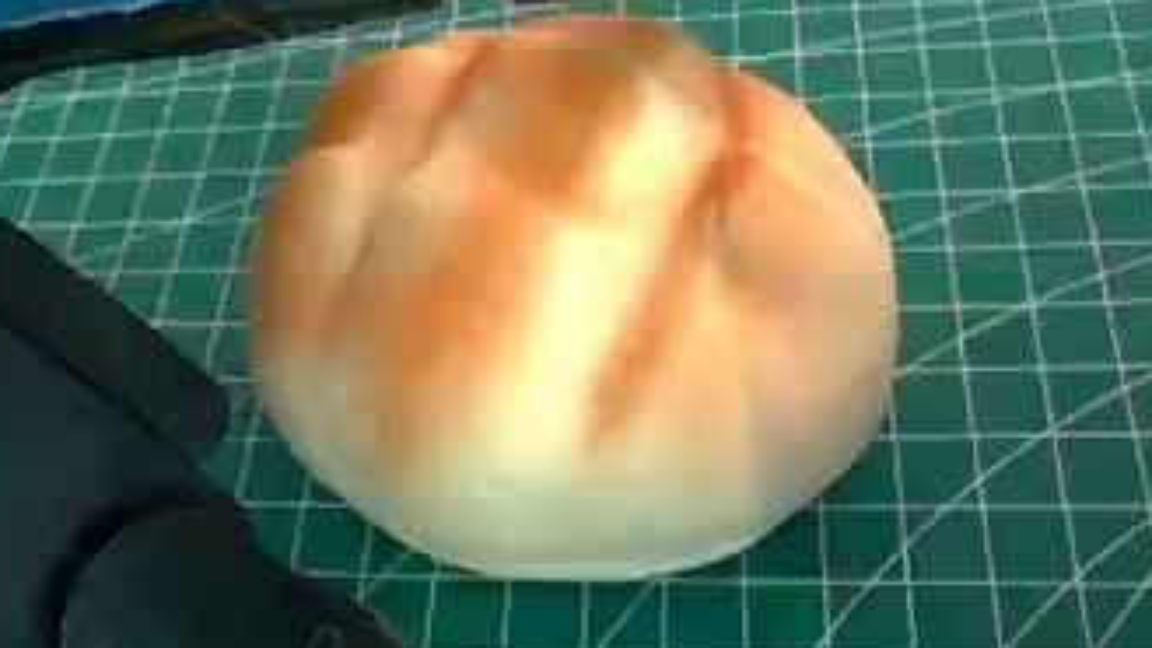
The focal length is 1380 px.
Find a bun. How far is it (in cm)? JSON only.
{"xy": [568, 285], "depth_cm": 14.5}
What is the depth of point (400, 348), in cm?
14.7
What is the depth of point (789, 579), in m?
0.163
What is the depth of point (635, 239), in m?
0.148
